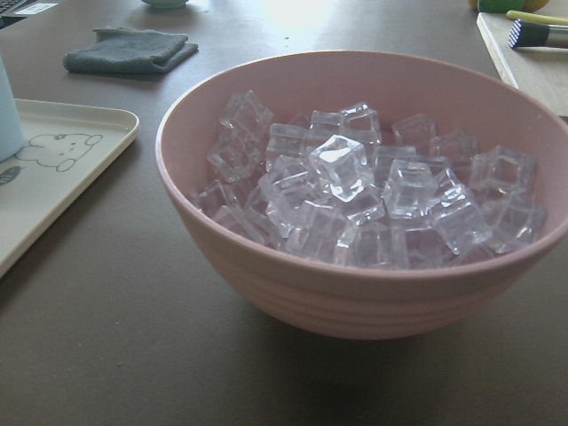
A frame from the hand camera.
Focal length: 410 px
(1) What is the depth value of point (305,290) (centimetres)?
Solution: Approximately 14.6 centimetres.
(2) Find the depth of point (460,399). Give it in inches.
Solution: The depth is 7.8 inches.
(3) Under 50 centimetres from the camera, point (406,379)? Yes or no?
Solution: yes
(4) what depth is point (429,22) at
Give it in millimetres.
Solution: Maybe 635 millimetres.
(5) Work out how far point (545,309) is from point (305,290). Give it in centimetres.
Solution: Close to 17.2 centimetres.
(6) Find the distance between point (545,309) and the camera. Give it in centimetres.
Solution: Point (545,309) sits about 23.7 centimetres away.
